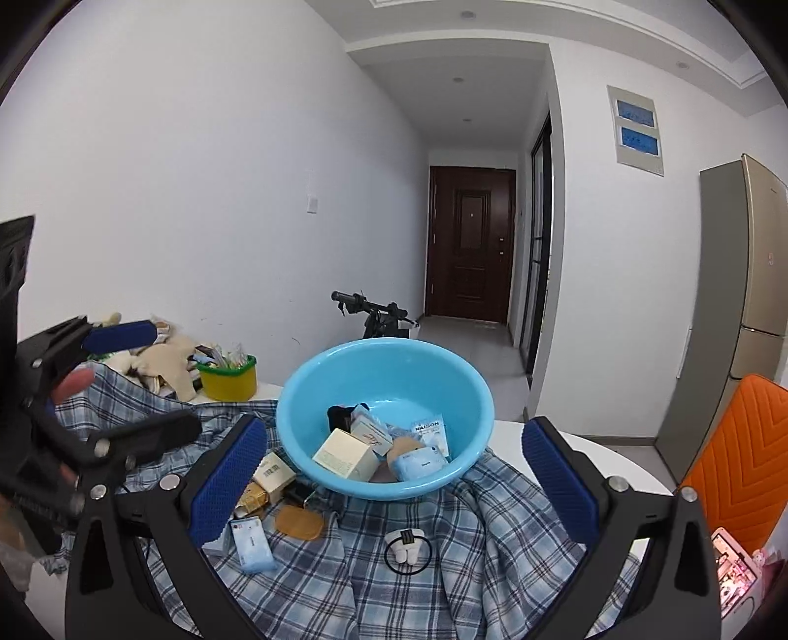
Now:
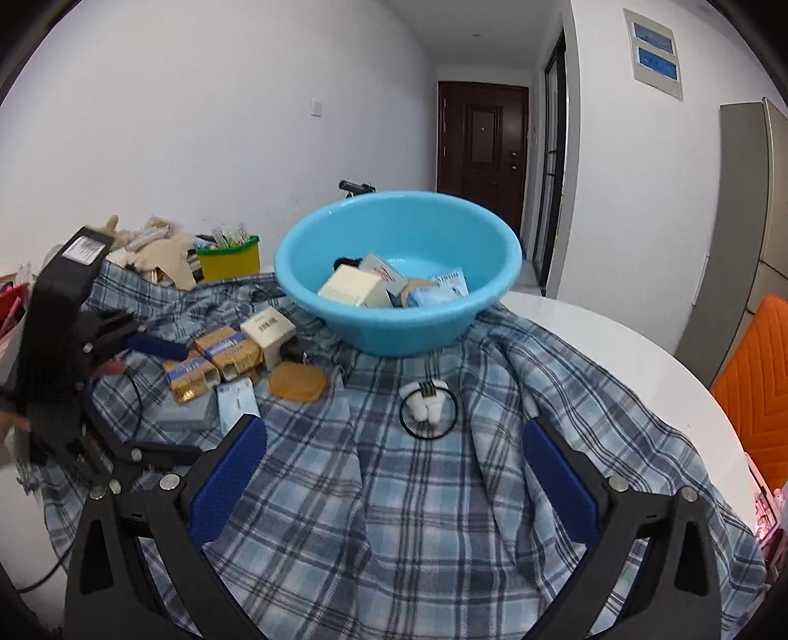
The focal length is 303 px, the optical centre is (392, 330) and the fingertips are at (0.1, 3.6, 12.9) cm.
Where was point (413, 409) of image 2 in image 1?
[395, 552]
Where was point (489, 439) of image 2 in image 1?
[455, 577]
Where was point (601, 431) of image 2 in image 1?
[553, 561]
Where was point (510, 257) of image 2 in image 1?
[485, 412]
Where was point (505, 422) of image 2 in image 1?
[470, 561]
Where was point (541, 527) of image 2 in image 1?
[490, 639]
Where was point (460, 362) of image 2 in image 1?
[436, 509]
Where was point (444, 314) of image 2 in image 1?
[422, 488]
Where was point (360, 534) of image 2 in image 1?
out of view
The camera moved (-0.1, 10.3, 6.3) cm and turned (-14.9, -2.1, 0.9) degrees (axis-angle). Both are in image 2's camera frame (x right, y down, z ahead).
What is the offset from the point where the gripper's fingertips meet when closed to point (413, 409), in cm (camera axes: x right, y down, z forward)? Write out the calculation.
In image 1: (395, 552)
Lens distortion: too large to triangulate
Depth: about 27.8 cm
Right of the camera: about 2.0 cm
Down from the camera: about 7.4 cm
From the fingertips = (right, down, depth) - fingertips = (2.0, 7.4, 27.8) - (0.1, 3.6, 12.9) = (1.9, 3.8, 14.9) cm
Between the fingers? no
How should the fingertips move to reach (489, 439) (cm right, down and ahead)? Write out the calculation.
In image 1: (455, 577)
Lens distortion: too large to triangulate
Depth: about 23.8 cm
Right of the camera: about 8.3 cm
Down from the camera: about 9.3 cm
From the fingertips = (right, down, depth) - fingertips = (8.3, 9.3, 23.8) - (0.1, 3.6, 12.9) = (8.2, 5.7, 10.9) cm
Between the fingers? no
